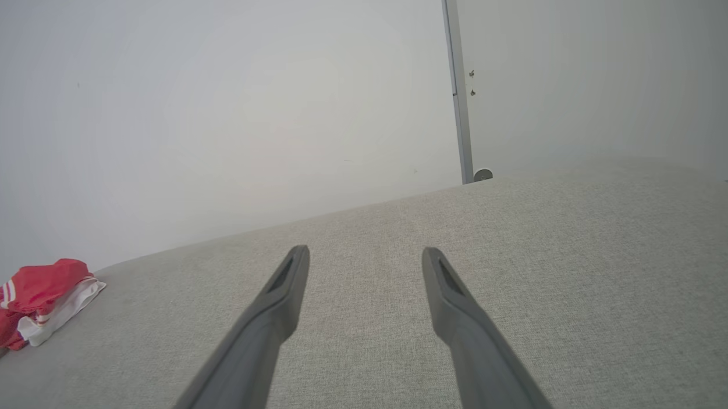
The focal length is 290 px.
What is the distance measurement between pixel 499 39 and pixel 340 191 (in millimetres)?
431

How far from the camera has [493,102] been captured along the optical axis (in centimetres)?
57.9

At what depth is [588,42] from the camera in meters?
0.518

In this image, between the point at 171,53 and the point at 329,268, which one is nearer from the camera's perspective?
the point at 329,268

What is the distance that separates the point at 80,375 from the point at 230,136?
1.461ft

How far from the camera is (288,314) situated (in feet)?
0.268

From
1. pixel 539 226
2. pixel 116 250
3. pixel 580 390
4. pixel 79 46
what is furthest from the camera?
pixel 116 250

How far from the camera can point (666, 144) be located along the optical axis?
608 mm

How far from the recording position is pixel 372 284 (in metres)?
0.280

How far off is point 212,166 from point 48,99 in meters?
0.353

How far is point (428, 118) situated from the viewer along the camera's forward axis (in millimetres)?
578

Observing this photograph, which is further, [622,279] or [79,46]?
[79,46]

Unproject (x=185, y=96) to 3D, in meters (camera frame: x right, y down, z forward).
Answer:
(-0.351, -0.212, 0.549)

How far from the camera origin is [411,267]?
285 millimetres

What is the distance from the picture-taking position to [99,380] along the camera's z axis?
27.0 cm

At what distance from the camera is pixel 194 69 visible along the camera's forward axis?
527 millimetres

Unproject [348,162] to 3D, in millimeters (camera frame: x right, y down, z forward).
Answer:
(-34, -91, 619)

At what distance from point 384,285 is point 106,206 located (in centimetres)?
74.6

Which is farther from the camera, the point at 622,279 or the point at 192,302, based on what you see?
the point at 192,302

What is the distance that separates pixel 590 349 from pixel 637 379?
0.027 m

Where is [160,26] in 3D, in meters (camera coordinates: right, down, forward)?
(-0.366, -0.321, 0.492)

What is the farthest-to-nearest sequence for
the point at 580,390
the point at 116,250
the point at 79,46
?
the point at 116,250
the point at 79,46
the point at 580,390

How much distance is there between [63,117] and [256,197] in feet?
1.404
